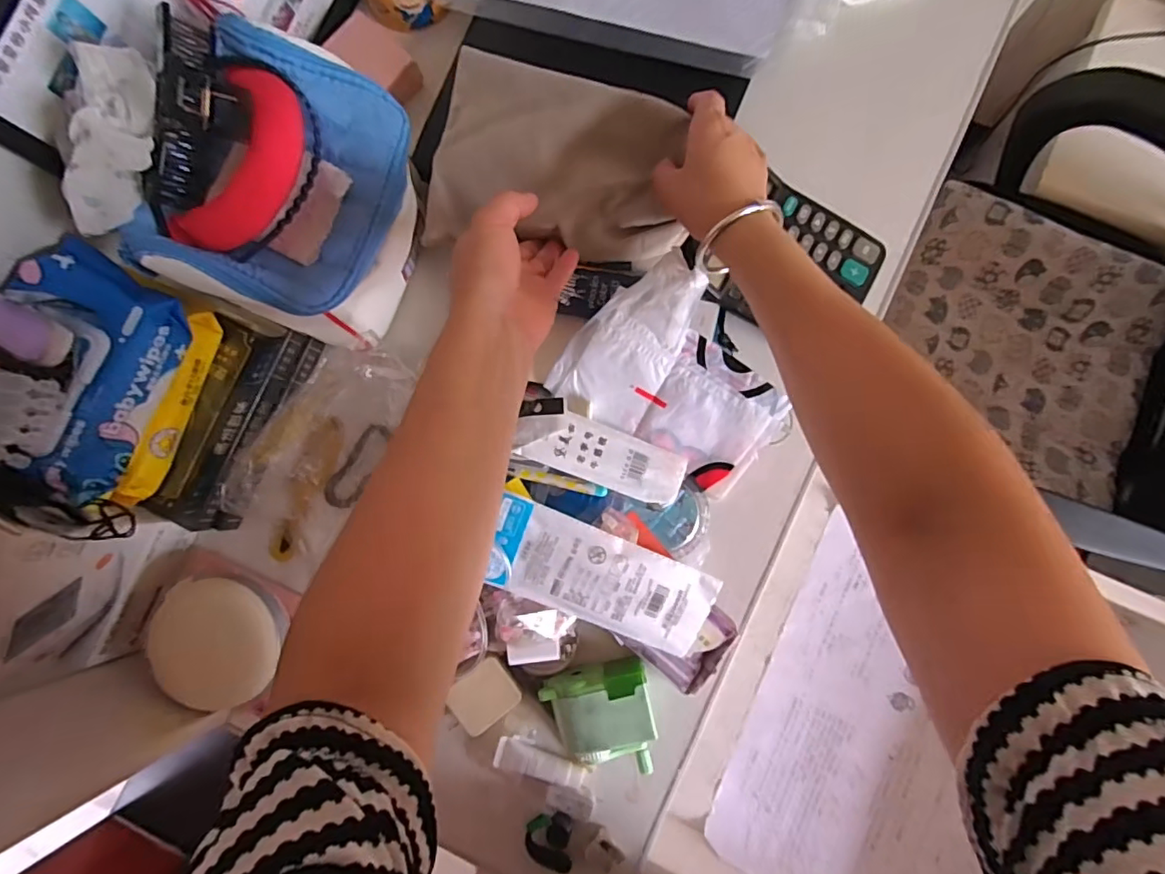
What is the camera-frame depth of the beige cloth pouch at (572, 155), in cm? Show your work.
Edges: (425, 205), (683, 231)
Actual size parallel to the image plane ≈ 20.6 cm
Size in pixels = √((683 − 425)² + (231 − 205)²) = 259 px
Focal length ≈ 560 px
Depth = focal length × actual size / size in pixels = 560 × 20.6 / 259 = 44.5 cm
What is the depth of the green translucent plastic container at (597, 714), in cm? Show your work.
Edges: (539, 699), (649, 699)
Actual size parallel to the image plane ≈ 8.8 cm
Size in pixels = 649 − 539 = 110 px
Depth = focal length × actual size / size in pixels = 560 × 8.8 / 110 = 44.8 cm
